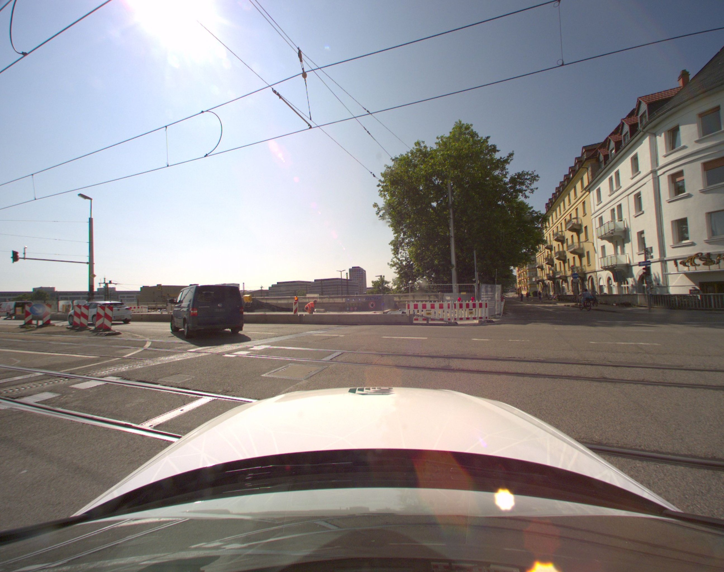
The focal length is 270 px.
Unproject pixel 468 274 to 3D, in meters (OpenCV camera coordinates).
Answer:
(8.88, -0.86, 23.82)

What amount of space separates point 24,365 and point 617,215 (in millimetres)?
40943

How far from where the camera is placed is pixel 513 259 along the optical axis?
66.0 ft

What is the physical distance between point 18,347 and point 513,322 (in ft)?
61.5

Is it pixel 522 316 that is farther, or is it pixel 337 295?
pixel 337 295

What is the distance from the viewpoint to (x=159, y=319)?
18.2 meters

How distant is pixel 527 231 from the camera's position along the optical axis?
2197 cm

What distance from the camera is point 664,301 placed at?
1808cm

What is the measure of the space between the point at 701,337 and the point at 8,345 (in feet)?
70.4

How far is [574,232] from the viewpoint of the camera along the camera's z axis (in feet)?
140

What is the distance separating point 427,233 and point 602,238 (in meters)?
22.2

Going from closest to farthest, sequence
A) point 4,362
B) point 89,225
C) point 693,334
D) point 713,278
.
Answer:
point 4,362 → point 693,334 → point 713,278 → point 89,225

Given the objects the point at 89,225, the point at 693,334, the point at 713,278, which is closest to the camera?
the point at 693,334

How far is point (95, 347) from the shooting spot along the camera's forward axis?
815cm

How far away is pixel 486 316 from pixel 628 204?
872 inches

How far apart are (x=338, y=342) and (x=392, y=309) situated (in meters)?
13.9

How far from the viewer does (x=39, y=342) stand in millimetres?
9504

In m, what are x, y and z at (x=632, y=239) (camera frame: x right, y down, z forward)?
(24.89, -4.15, 25.37)

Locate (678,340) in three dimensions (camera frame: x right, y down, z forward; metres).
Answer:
(8.31, 1.48, 7.23)

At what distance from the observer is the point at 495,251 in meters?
21.7

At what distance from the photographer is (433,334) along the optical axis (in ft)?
30.8

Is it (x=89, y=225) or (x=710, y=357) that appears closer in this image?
(x=710, y=357)

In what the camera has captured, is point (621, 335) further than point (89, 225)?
No
